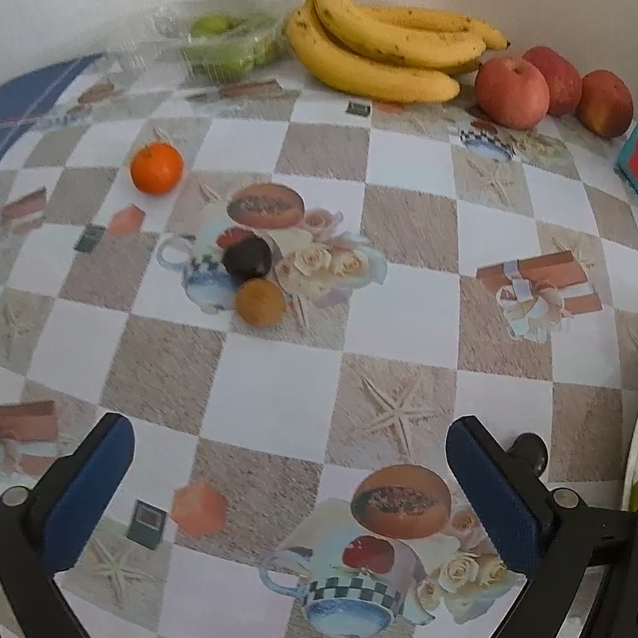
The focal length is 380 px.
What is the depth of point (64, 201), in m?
0.273
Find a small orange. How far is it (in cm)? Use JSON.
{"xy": [156, 165], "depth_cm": 24.0}
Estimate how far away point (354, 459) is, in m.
0.178
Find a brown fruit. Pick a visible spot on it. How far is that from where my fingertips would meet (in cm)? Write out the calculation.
Where the fingertips would meet: at (285, 403), depth ≈ 13.1 cm
Brown fruit: at (261, 303), depth ≈ 19.7 cm
Ahead = object depth − fingertip depth = 19.7 − 13.1 = 6.6 cm
Right of the fingertips ≈ -1.3 cm
Down from the fingertips ≈ -3.5 cm
Total distance = √(ahead² + right² + down²) = √(6.6² + (-1.3)² + (-3.5)²) = 7.6 cm
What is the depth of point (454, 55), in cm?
25.0
